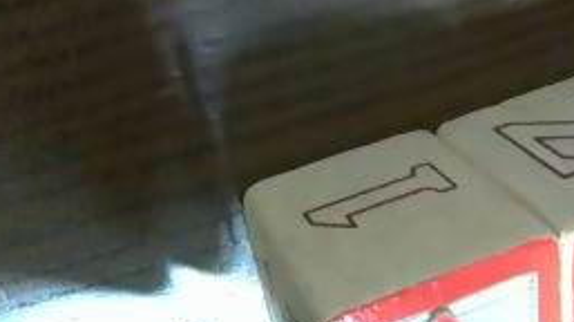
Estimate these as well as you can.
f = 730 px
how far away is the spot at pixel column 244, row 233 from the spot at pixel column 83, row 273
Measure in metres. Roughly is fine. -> 0.02 m.
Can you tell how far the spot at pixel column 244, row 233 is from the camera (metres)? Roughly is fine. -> 0.10 m.
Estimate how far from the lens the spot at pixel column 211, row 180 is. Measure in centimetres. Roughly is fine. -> 10 cm.
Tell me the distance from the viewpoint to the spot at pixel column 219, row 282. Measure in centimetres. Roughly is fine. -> 11 cm.
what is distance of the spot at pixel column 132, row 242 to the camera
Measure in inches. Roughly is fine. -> 4 in.
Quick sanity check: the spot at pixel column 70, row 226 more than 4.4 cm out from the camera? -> Yes.
